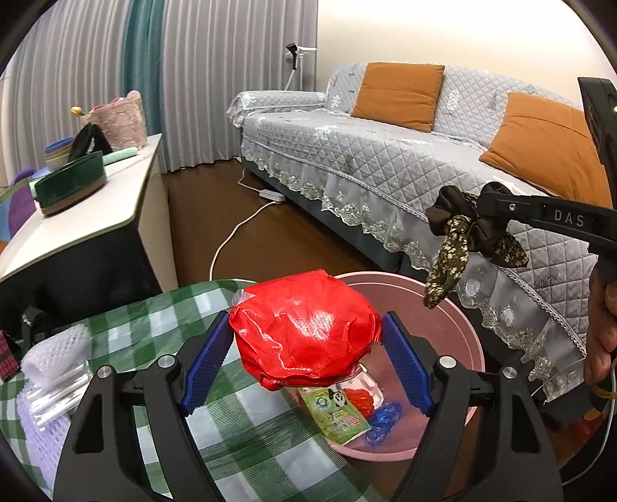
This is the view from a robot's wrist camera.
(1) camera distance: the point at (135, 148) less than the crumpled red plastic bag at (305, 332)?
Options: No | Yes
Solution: No
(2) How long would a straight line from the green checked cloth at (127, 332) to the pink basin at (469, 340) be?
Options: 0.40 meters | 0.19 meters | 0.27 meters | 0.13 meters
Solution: 0.40 meters
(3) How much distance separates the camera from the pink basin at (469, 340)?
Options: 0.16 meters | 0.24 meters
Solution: 0.24 meters
